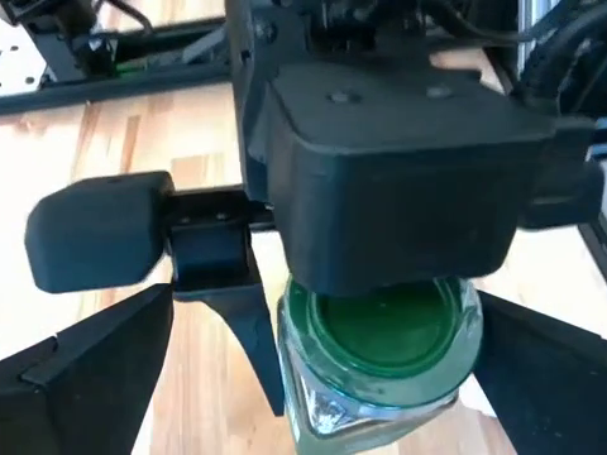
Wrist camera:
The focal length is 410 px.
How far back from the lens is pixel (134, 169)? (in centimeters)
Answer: 32.2
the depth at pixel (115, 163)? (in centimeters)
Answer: 32.6
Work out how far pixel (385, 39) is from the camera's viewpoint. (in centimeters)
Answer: 11.6
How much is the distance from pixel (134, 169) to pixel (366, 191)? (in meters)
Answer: 0.299
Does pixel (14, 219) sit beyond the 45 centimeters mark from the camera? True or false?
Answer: False.
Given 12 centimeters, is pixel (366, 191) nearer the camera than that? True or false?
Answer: True.
